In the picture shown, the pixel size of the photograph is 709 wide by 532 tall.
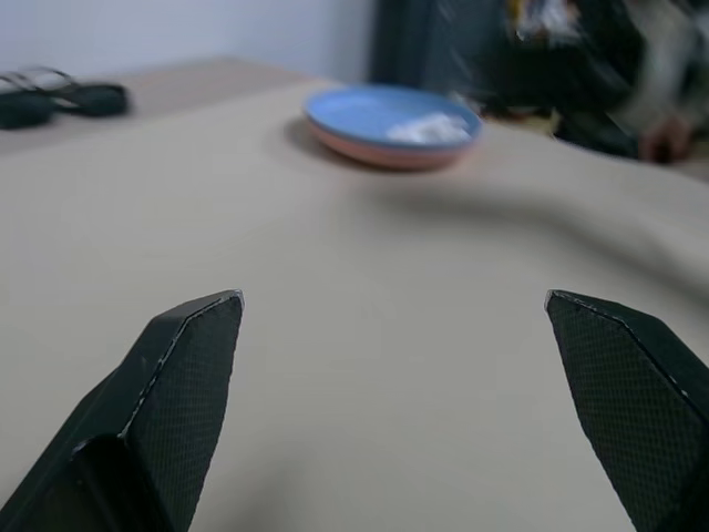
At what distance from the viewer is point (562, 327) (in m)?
0.10

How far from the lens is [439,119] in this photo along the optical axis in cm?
51.3

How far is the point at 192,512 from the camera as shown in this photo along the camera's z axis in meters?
0.07

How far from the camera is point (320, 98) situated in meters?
0.52

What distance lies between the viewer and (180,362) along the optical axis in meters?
0.07

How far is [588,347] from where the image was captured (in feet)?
0.28

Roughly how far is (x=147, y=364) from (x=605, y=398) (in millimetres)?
78

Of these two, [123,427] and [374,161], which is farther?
[374,161]

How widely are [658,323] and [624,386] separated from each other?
0.042 feet

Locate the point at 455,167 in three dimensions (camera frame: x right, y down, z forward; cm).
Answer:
(10.5, -10.3, 45.2)

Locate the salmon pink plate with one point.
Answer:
(388, 149)

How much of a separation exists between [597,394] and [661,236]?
366mm

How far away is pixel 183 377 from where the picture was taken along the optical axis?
0.07 metres

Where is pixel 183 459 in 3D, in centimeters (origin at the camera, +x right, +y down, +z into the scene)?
(-2.7, 3.0, 6.8)

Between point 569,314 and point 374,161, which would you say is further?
point 374,161

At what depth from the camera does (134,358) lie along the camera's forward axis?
0.07 metres

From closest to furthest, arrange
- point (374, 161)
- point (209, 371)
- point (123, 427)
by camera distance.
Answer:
point (123, 427), point (209, 371), point (374, 161)
